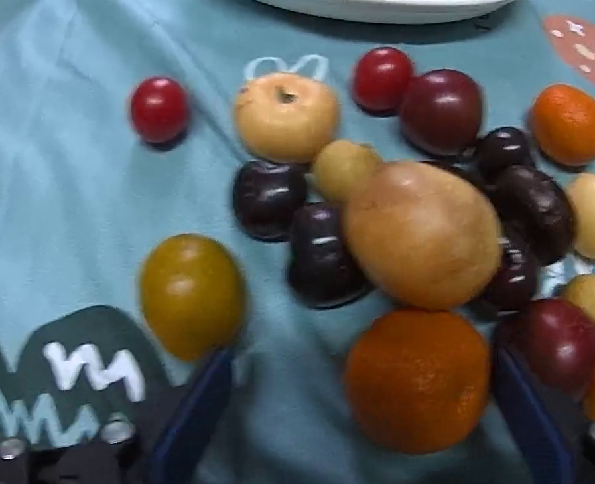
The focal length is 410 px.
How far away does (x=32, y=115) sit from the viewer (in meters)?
0.198

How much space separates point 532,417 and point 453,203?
0.057 m

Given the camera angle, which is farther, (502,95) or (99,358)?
(502,95)

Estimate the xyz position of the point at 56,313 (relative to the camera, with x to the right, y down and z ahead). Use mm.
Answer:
(-100, 29, 145)

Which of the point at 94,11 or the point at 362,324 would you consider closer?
the point at 362,324

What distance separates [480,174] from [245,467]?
0.146 meters

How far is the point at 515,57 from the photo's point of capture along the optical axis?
0.208 metres

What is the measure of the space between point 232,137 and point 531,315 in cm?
14.1

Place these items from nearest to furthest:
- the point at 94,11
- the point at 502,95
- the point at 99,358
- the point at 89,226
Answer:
the point at 99,358
the point at 89,226
the point at 502,95
the point at 94,11

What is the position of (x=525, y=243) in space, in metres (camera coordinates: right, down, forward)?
(0.075, 0.001, 0.120)

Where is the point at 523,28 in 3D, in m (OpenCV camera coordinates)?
(0.153, -0.152, 0.225)

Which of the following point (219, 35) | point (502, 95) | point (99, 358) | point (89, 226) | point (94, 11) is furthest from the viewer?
point (94, 11)

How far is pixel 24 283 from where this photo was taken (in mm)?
151

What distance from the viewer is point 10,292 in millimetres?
149

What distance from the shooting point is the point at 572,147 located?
0.515ft

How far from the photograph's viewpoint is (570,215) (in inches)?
4.92

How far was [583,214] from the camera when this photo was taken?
0.447 ft

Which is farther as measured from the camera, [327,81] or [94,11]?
[94,11]

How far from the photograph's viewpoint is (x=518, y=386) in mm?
86

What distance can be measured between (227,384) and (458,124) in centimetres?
13.2

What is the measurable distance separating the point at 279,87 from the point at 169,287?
95 mm

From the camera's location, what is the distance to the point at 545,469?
0.212 feet
